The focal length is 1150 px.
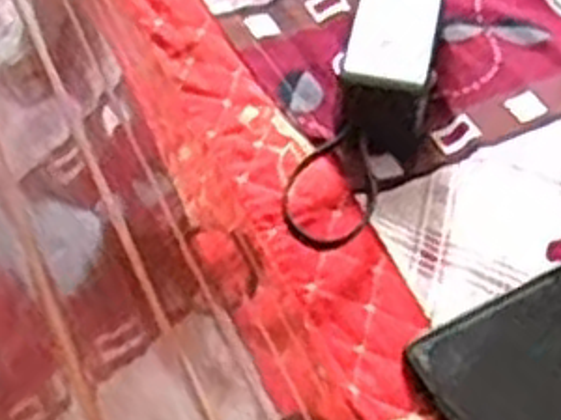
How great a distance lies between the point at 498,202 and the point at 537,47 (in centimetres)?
13.1

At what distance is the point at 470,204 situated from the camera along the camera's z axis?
0.617 meters

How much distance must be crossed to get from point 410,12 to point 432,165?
0.088 m

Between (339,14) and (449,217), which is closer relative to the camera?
(449,217)

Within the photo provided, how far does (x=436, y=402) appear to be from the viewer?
1.781 ft

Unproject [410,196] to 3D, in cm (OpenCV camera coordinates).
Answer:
(7.0, -0.7, 62.6)

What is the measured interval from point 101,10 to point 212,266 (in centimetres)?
22.3

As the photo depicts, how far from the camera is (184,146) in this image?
644 mm

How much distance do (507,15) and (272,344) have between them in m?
0.275

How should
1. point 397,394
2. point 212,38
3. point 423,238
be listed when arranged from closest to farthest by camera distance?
point 397,394 → point 423,238 → point 212,38

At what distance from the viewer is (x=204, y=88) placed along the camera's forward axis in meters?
0.670

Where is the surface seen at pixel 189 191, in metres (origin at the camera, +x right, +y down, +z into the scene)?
(-0.049, -0.010, 0.624)

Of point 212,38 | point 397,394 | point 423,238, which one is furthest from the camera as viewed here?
point 212,38

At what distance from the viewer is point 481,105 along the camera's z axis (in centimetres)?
67.1

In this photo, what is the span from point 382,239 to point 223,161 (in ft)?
0.325

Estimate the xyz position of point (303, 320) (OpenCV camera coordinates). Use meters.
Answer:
(0.011, 0.054, 0.570)

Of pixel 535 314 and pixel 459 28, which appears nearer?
pixel 535 314

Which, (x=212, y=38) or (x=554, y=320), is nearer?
(x=554, y=320)

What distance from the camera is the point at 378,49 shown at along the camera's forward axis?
63.7cm

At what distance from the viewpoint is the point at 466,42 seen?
0.708 m

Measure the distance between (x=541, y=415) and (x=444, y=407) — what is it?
4.6cm

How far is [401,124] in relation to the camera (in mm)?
653

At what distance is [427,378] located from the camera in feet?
1.791
